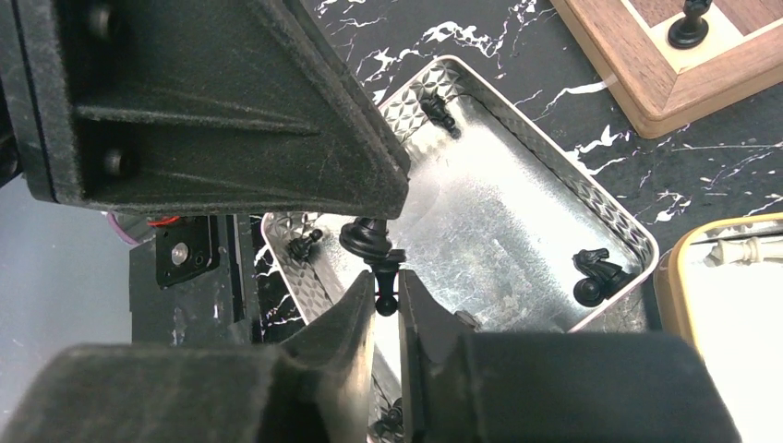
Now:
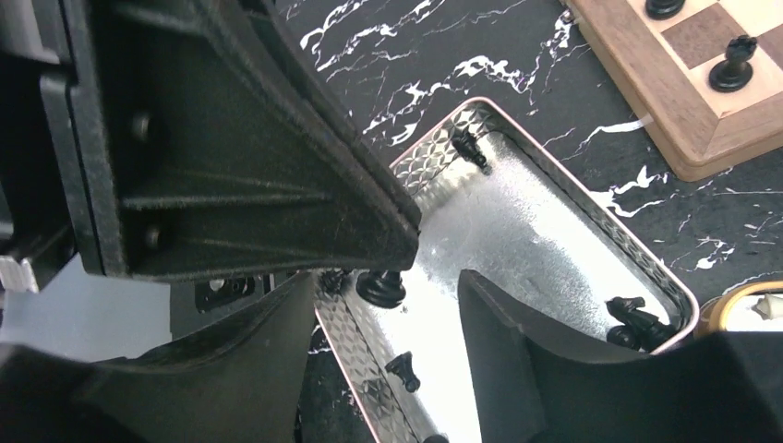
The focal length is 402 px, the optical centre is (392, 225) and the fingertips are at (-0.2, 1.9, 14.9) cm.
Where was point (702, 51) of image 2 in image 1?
[661, 10]
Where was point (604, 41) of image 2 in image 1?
[569, 2]
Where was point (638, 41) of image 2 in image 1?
[602, 2]
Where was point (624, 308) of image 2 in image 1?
[589, 260]
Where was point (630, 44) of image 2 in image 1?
[594, 5]
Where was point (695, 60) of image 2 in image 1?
[656, 18]
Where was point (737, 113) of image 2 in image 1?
[693, 69]
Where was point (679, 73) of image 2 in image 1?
[640, 31]
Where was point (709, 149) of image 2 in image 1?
[668, 104]
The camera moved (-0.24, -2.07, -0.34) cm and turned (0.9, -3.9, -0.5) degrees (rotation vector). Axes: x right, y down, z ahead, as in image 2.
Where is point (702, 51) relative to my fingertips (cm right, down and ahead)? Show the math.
Match in image 1: (661, 10)
Lens distortion: small
With the camera's turn undone = (661, 10) rotated by (-0.9, 3.9, 0.5) degrees = (702, 10)
Parallax in y = 10 − 51 = -41 px
Pixels from centre = 10 − 225 = -215 px
Depth = (focal length × move down − pixels from centre × move ahead) / parallax = (402 × (-2.07) − (-215) × (-0.34)) / (-41) = (-832.14 − 73.1) / (-41) = -905.24 / (-41) = 22.1 cm
Right of the camera ≈ 17.3 cm
Down from the camera ≈ -9.7 cm
From the fingertips = (right, down, depth) − fingertips = (17.3, -9.7, 22.1) − (-0.2, 1.9, 14.9) = (17.5, -11.6, 7.2) cm
Between the fingers? no
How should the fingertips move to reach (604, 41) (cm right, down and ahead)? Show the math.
Match in image 1: (569, 2)
Lens distortion: small
With the camera's turn undone = (569, 2) rotated by (-0.9, 3.9, 0.5) degrees = (603, 5)
Parallax in y = 5 − 41 = -36 px
Pixels from centre = 5 − 225 = -220 px
Depth = (focal length × move down − pixels from centre × move ahead) / parallax = (402 × (-2.07) − (-220) × (-0.34)) / (-36) = (-832.14 − 74.8) / (-36) = -906.94 / (-36) = 25.2 cm
Right of the camera ≈ 13.5 cm
Down from the camera ≈ -11.7 cm
From the fingertips = (right, down, depth) − fingertips = (13.5, -11.7, 25.2) − (-0.2, 1.9, 14.9) = (13.7, -13.6, 10.3) cm
Between the fingers? no
